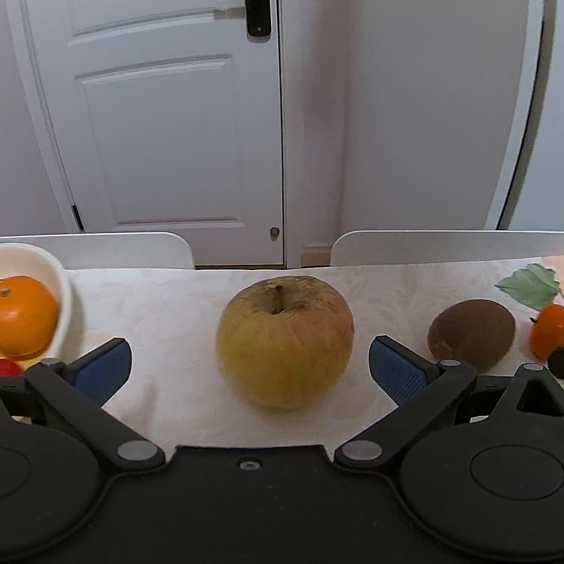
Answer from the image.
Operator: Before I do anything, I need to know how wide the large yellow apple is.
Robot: 6.9 cm.
